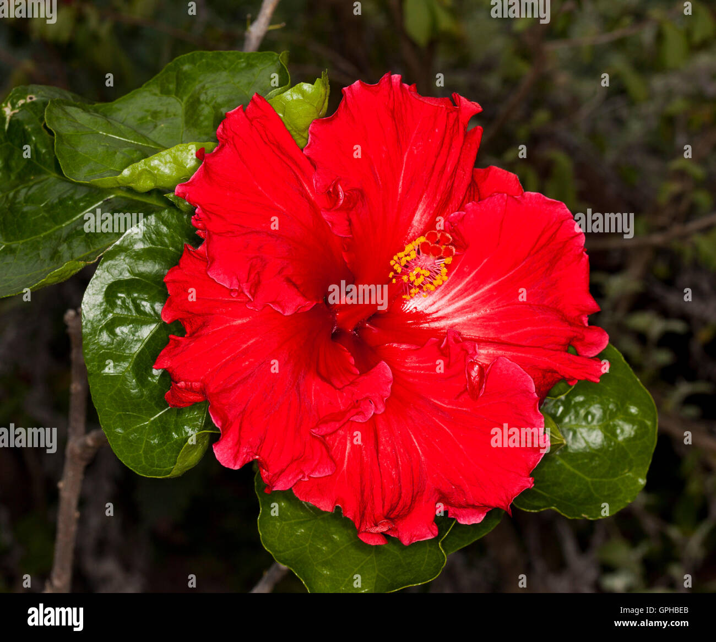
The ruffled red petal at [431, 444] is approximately 67 millimetres in width.
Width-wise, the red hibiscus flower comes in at 131 millimetres.
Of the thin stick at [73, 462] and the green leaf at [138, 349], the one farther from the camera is the thin stick.
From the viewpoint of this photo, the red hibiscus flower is 311 millimetres away.
